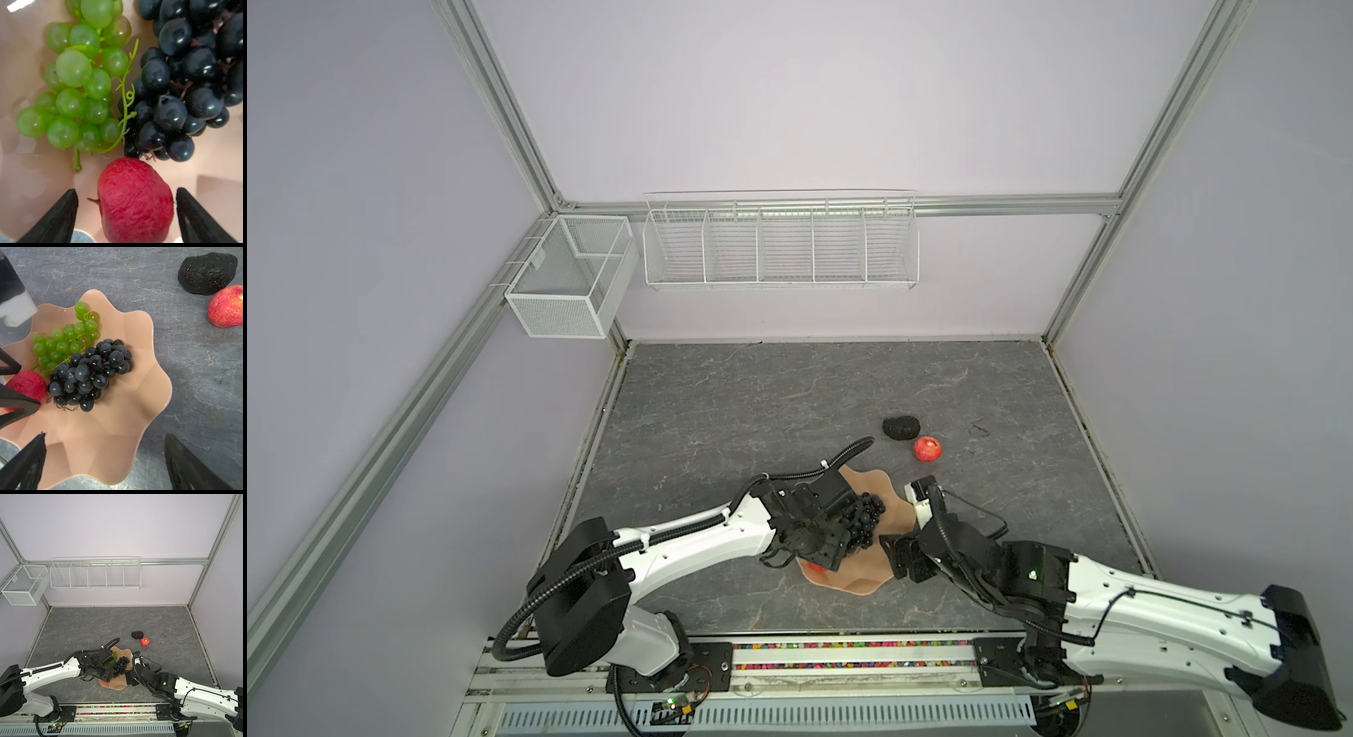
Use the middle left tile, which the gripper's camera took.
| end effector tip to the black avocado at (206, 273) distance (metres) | 0.274 |
